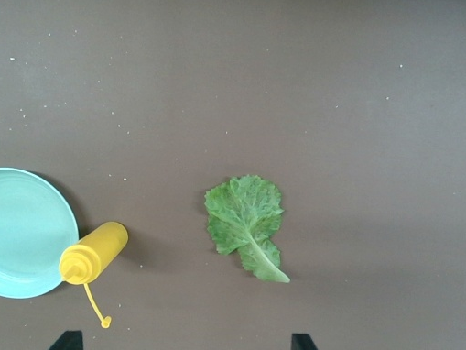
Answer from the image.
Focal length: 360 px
**Seen from the camera, would moving rightward make the gripper's sideways miss of the lettuce worse?
A. yes B. no**
B. no

**Told to pick the object farther right in the photo, which should the robot choose: the lettuce or the yellow squeeze bottle at 86,258?
A. the lettuce B. the yellow squeeze bottle**
A. the lettuce

